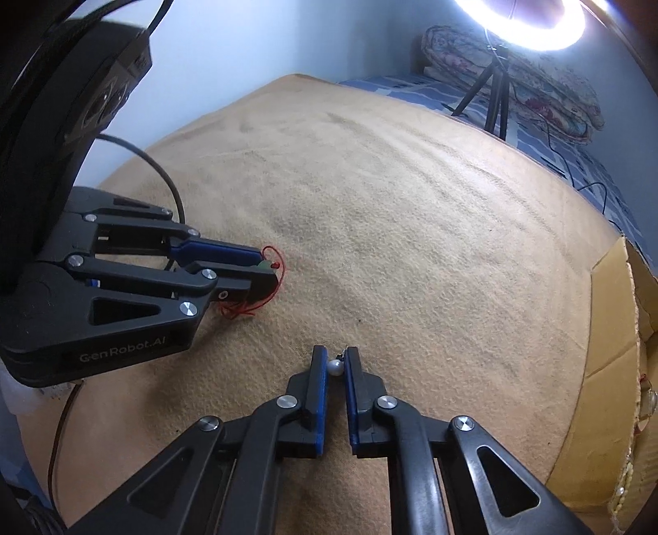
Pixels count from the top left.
Seen from the camera, which is farther off, the surface at column 465, row 291 or the pearl earring near column 335, row 366? Answer in a sentence.

The surface at column 465, row 291 is more distant.

Please identify which of the surface at column 392, row 386 and the surface at column 362, row 145 is nearest the camera. Tell me briefly.

The surface at column 392, row 386, I think.

camera to the surface at column 314, row 125 distance pls
Tell me briefly.

Somewhere near 28.1cm.

What distance is the surface at column 285, row 484 from the camera at? Answer in a sentence.

The camera is 9.3cm from the surface at column 285, row 484.

Which is closer to where the photo was taken from, the surface at column 406, row 243 or the surface at column 124, row 234? Reply in plain English.

The surface at column 124, row 234, by the look of it.

The pearl earring near column 335, row 366 is how far from the surface at column 124, row 234? Tell me briefly.

roughly 12.7cm

Please estimate how far the surface at column 285, row 484 lies from the surface at column 392, row 386. Tell me briefly.

Just about 7.5cm.

